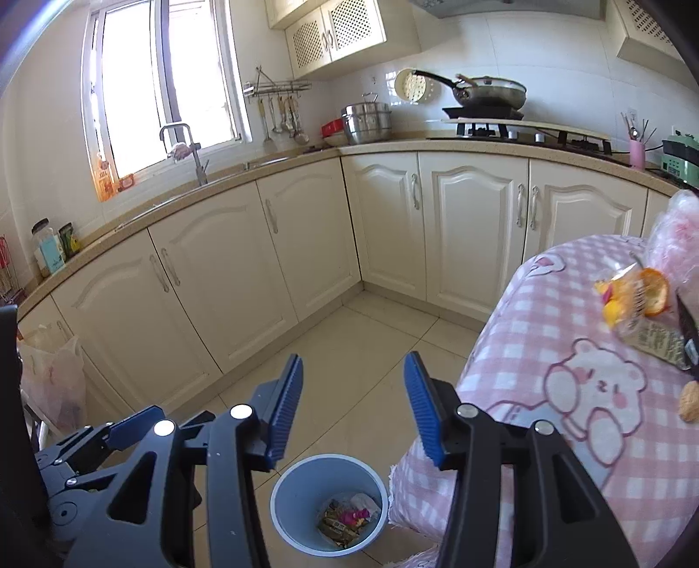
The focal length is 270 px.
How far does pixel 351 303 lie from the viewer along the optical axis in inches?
56.84

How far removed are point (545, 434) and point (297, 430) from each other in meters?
0.938

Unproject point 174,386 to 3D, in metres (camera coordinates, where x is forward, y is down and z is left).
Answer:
(0.847, 0.369, 0.701)

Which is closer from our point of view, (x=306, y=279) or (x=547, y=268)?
(x=547, y=268)

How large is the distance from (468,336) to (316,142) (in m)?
1.505

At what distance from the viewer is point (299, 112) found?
1.445 m

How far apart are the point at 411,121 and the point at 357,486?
5.610ft

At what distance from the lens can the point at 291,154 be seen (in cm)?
148.9

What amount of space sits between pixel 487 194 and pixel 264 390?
89.9 centimetres

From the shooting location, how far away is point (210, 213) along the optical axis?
0.797 metres

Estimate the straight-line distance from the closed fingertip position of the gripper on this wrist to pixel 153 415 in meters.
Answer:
0.173

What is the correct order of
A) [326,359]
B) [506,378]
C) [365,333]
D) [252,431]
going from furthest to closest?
[365,333] → [326,359] → [506,378] → [252,431]

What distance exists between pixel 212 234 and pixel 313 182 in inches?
18.75

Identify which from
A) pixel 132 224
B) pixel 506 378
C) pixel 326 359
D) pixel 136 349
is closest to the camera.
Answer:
pixel 506 378

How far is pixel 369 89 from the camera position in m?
1.353

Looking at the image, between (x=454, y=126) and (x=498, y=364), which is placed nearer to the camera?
(x=498, y=364)

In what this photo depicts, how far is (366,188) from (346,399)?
34.29 inches

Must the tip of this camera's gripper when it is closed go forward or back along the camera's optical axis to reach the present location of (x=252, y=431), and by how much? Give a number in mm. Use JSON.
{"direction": "back", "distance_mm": 56}

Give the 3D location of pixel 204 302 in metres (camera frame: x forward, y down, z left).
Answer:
(0.874, 0.036, 0.538)

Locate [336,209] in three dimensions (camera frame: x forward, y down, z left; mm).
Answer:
(1203, -381, 75)

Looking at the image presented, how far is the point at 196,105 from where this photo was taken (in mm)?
1125

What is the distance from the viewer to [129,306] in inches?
26.12

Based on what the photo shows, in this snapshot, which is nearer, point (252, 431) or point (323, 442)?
point (252, 431)

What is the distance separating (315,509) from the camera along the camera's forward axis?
55.5 centimetres

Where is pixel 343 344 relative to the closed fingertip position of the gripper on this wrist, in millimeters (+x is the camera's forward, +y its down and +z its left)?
(1060, 197, 42)

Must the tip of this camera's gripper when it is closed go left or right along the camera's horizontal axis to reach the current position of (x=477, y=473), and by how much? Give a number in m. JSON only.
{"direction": "right", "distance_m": 0.031}

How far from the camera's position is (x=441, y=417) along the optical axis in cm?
7.7
